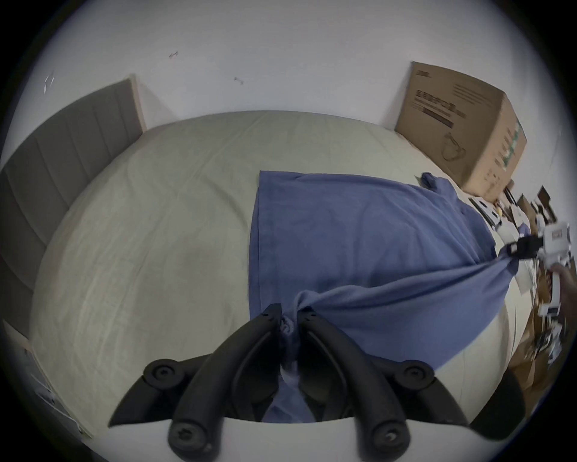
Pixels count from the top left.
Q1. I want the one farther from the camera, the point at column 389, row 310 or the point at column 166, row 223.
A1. the point at column 166, row 223

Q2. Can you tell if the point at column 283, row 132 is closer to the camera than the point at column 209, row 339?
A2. no

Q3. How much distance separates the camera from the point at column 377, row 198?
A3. 29.4 centimetres

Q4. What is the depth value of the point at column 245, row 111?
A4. 69.7 centimetres

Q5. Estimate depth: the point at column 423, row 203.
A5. 29.8 centimetres

